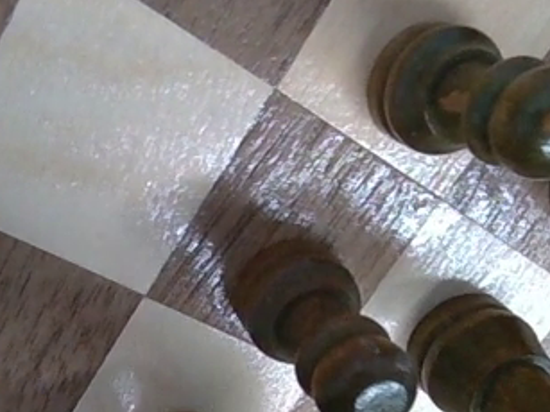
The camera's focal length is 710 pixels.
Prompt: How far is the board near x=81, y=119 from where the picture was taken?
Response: 7.9 cm.

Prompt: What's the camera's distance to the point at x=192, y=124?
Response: 8.4 cm.

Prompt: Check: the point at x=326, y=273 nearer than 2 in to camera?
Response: No.

